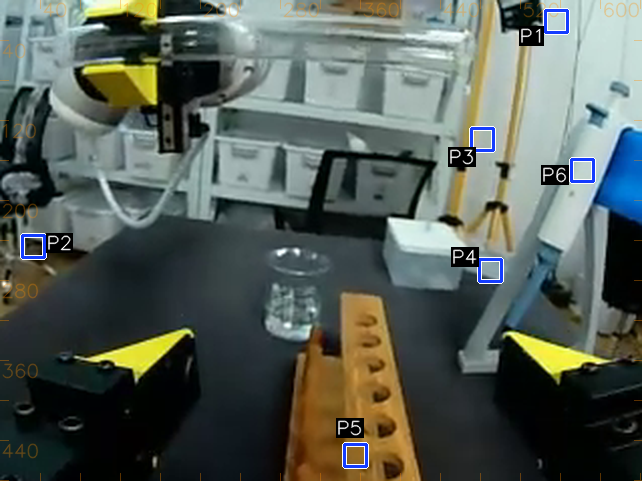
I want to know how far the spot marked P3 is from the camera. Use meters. 2.30
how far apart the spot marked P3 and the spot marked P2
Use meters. 2.79
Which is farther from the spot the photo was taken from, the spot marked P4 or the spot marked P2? spot marked P2
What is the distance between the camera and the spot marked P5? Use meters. 0.19
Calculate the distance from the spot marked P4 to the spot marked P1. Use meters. 2.31
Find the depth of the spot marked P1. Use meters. 2.05
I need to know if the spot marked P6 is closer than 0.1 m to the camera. no
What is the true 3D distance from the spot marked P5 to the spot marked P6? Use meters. 0.26
